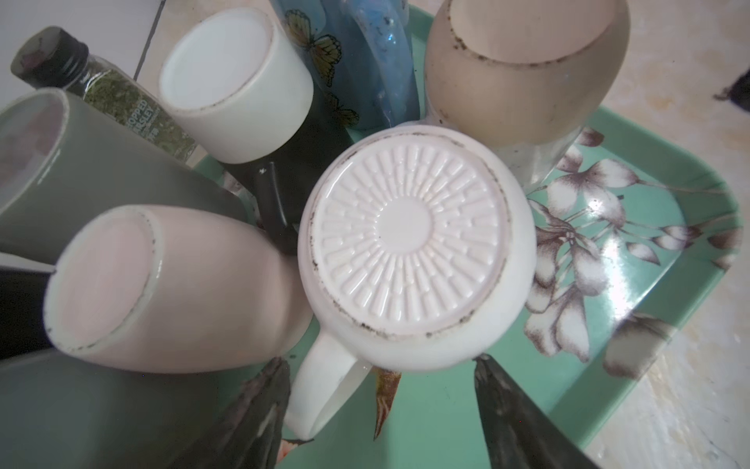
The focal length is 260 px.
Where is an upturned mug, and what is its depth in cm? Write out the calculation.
Position in the image: (409, 243)
Edge pixels: (301, 277), (526, 295)
Apparent span = sqrt((526 - 301)^2 + (295 - 277)^2) = 226 px
True span ≈ 7.6 cm
Distance from the camera = focal length * true span / apparent span = 260 * 7.6 / 226 = 8.7 cm
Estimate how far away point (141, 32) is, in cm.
39.0
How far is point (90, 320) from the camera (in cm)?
9.3
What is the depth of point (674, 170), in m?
0.157
